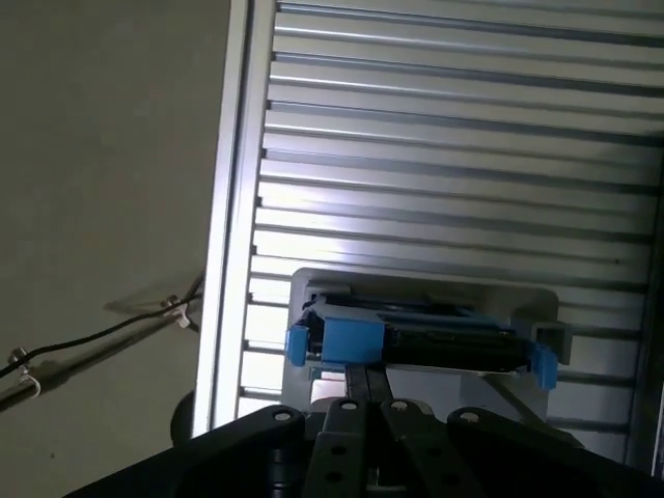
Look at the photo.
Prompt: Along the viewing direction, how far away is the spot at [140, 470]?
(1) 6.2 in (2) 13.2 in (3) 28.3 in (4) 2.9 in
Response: (4) 2.9 in

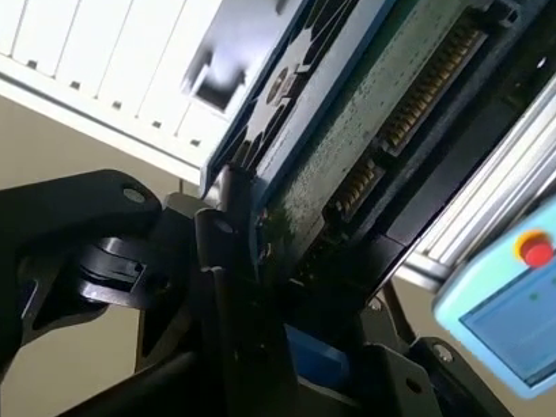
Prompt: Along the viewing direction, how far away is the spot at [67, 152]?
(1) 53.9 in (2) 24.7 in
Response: (1) 53.9 in

